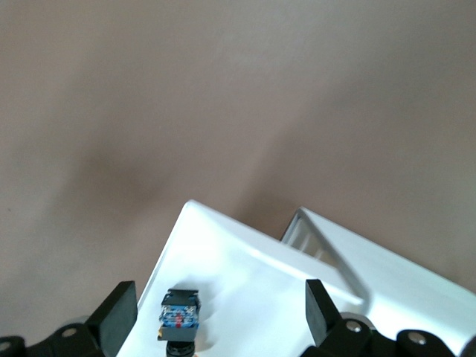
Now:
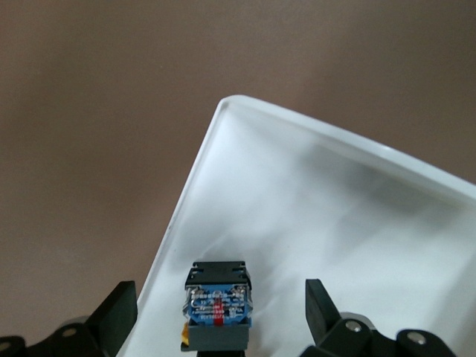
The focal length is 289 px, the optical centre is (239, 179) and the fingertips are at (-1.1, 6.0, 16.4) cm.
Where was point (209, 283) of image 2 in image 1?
[174, 305]
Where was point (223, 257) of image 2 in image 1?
[185, 287]
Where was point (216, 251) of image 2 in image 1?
[182, 283]
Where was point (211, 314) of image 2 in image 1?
[174, 321]
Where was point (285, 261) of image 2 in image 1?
[222, 291]
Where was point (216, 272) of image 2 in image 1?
[179, 298]
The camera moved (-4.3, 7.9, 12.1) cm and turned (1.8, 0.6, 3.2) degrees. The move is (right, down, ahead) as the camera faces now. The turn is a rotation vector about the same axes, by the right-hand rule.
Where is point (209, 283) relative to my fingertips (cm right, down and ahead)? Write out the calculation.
Same point in image 1: (174, 305)
Lens distortion: small
With the camera's turn undone = (174, 305) rotated by (-1.8, -0.6, -3.2) degrees = (177, 320)
Parallax in y = 320 - 283 = 37 px
Pixels from centre = 320 - 179 = 141 px
Depth = (focal length × move down - pixels from centre × move ahead) / parallax = (289 × 7.9 - 141 × 12.1) / 37 = (2283.1 - 1706.1) / 37 = 577 / 37 = 15.6 cm
Right of the camera = (x - centre x) × depth / focal length = (209 - 239) × 15.6 / 289 = -1.6 cm
Down from the camera = (y - centre y) × depth / focal length = (283 - 179) × 15.6 / 289 = 5.6 cm
From the fingertips = (right, down, depth) - fingertips = (-1.6, 5.6, 15.6) - (-1.1, 6.0, 16.4) = (-0.5, -0.4, -0.8) cm
Between the fingers? yes
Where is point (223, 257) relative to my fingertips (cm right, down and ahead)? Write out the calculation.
Same point in image 1: (185, 287)
Lens distortion: small
With the camera's turn undone = (185, 287) rotated by (-1.8, -0.6, -3.2) degrees = (188, 301)
Parallax in y = 301 - 257 = 44 px
Pixels from centre = 301 - 179 = 122 px
Depth = (focal length × move down - pixels from centre × move ahead) / parallax = (289 × 7.9 - 122 × 12.1) / 44 = (2283.1 - 1476.2) / 44 = 806.9 / 44 = 18.3 cm
Right of the camera = (x - centre x) × depth / focal length = (223 - 239) × 18.3 / 289 = -1.0 cm
Down from the camera = (y - centre y) × depth / focal length = (257 - 179) × 18.3 / 289 = 4.9 cm
From the fingertips = (right, down, depth) - fingertips = (-1.0, 4.9, 18.3) - (-1.1, 6.0, 16.4) = (0.1, -1.1, 1.9) cm
Between the fingers? no
